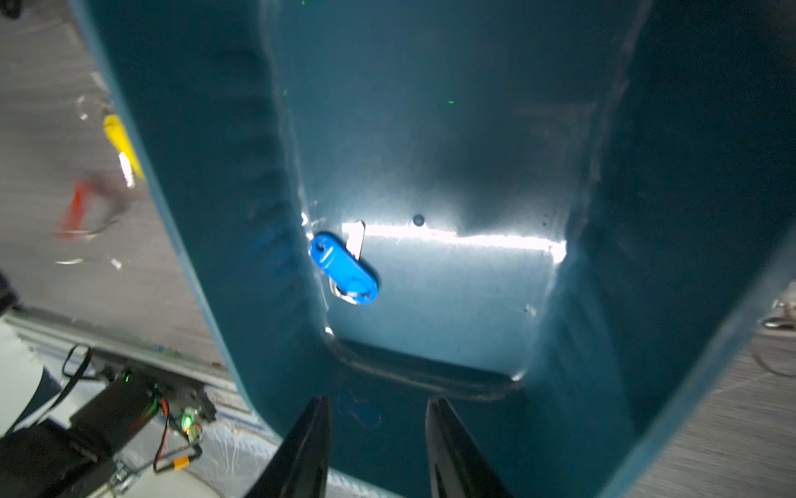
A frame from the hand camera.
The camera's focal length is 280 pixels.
Looking at this frame, should the TCP go left to align with the blue-tagged key near <355, 281>?
[a] Yes
[b] No
Answer: a
For this image, determine the depth of the blue-tagged key near <355, 281>.
[a] 8.2 cm
[b] 16.7 cm
Answer: b
